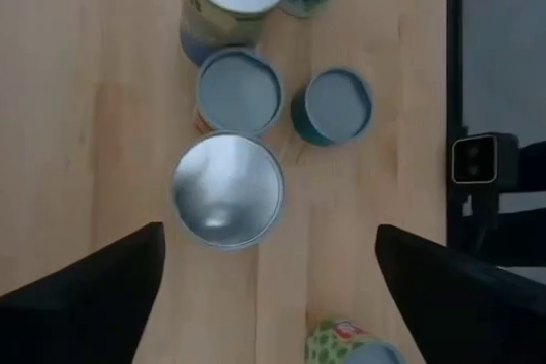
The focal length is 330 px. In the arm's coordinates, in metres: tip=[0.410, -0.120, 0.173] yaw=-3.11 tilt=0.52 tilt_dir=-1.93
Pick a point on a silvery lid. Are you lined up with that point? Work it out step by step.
Silvery lid: at (229, 190)
Spot straight below the gripper: (235, 236)
Offset right in the picture ~ -0.004 m
Offset up in the picture ~ 0.026 m
Picture right, in the arm's axes = (cos(yaw), sin(yaw)) = (cos(-3.11), sin(-3.11)) = (-1.000, -0.032)
Picture up, in the arm's axes = (-sin(yaw), cos(yaw)) = (0.032, -1.000)
Move = offset right * picture right + offset up * picture up = -0.004 * (-1.000, -0.032) + 0.026 * (0.032, -1.000) = (0.005, -0.026) m
New position = tip + move = (0.410, -0.120) + (0.005, -0.026) = (0.415, -0.146) m
Distance to move = sqrt(0.005**2 + (-0.026)**2) = 0.026 m
Lined up (within 0.02 m)? 0.026 >= 0.02, so no
